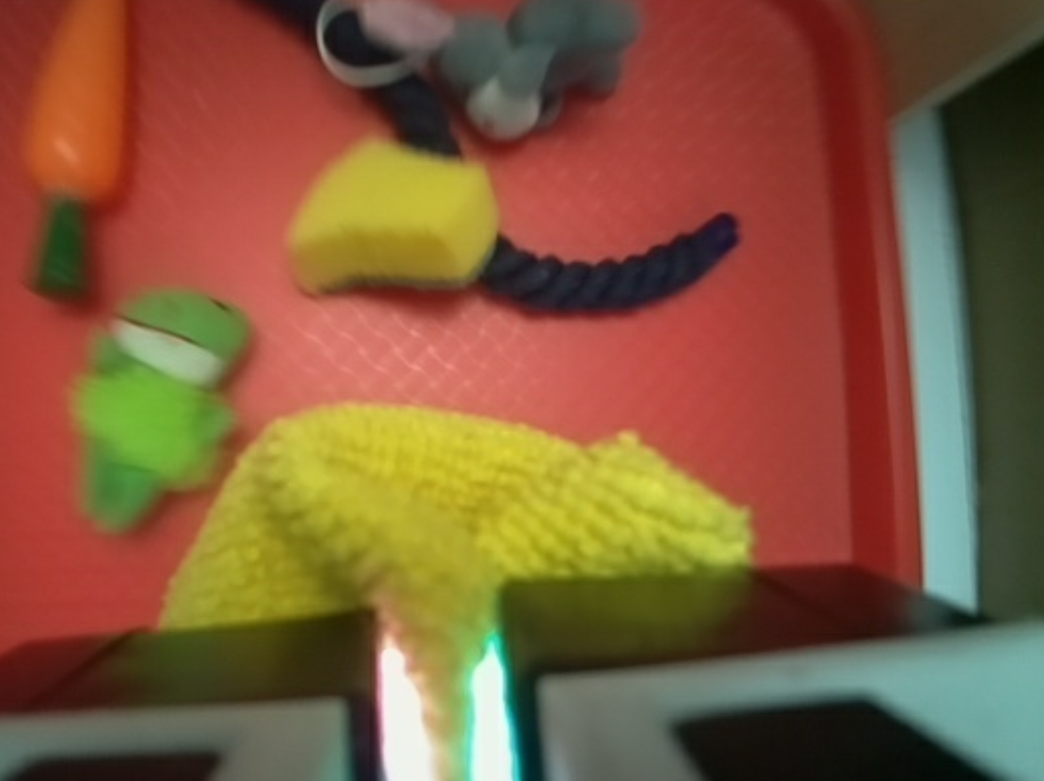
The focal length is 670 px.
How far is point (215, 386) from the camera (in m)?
0.204
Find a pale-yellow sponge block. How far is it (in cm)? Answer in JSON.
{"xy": [394, 216], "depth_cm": 18.2}
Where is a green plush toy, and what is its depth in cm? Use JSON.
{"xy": [152, 418], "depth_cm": 18.9}
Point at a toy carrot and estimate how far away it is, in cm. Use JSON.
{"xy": [75, 120], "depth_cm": 19.5}
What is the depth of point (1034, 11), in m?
0.164
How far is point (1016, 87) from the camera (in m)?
0.212
